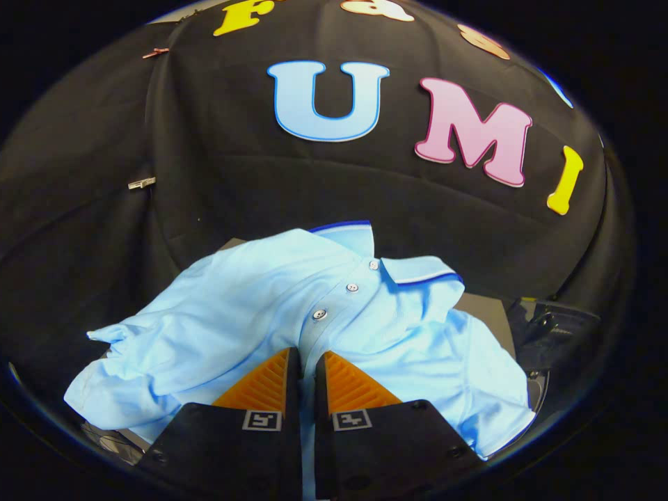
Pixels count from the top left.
Q1. How far into the scene is the spot at pixel column 447, row 172, counting from the camera? No need to be exact.
A1. 55cm, roughly.

Q2. Could you estimate how far the spot at pixel column 129, row 305 is from the camera? No need to be exact.
A2. 57cm from the camera.

Q3. Find the black cloth wall. Give the pixel, then the depth in cm. It may not be in the frame, in which case answer "can't see it".
A3. column 247, row 188, 64cm

